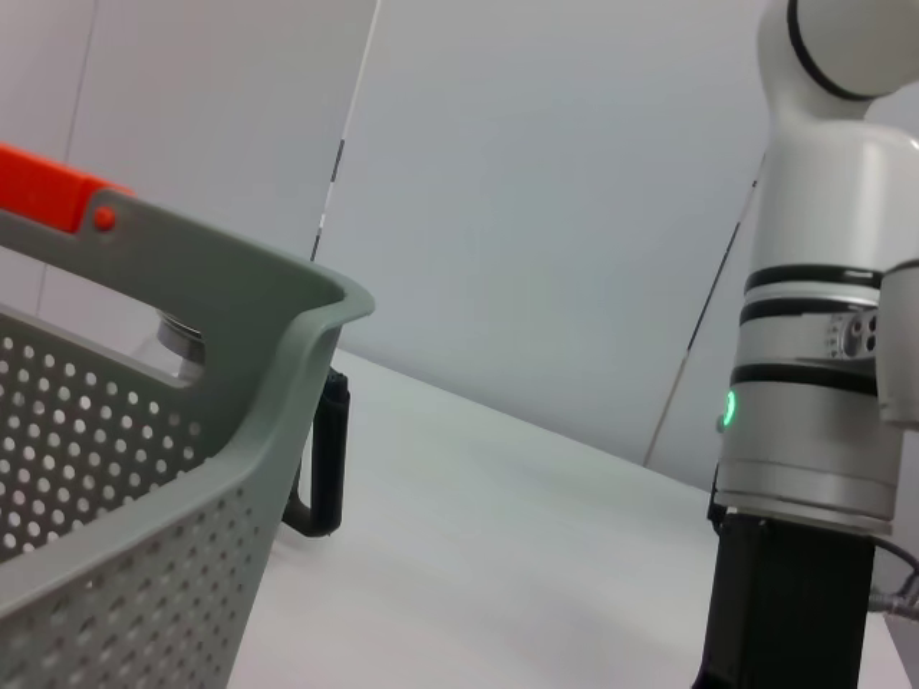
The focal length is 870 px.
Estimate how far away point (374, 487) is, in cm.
60.6
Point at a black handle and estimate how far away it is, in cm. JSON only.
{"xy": [318, 520], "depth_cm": 47.5}
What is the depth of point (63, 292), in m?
0.565
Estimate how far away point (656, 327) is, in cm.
83.4
